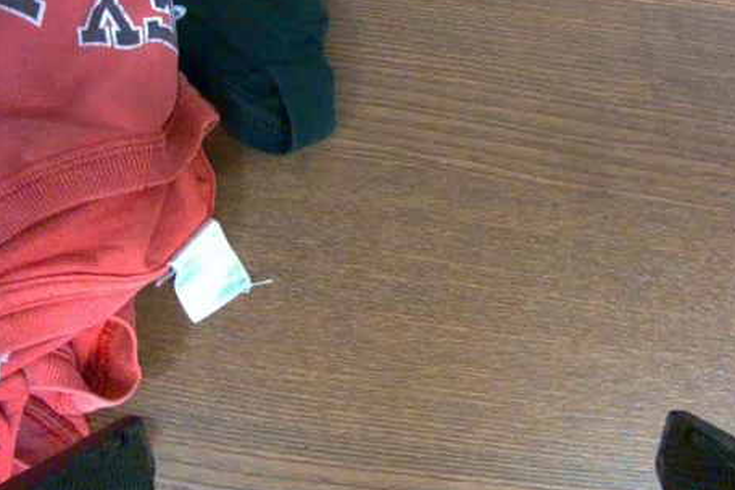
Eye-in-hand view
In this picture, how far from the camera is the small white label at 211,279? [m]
0.24 meters
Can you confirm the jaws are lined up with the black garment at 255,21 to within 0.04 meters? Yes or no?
no
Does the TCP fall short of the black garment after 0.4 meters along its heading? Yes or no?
no
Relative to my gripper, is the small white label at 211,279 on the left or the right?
left
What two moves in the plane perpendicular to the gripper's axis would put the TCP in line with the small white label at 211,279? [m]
left: 0.09 meters, down: 0.04 meters
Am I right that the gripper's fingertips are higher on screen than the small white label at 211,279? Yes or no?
no
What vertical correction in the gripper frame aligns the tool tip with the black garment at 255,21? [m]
up: 0.06 meters
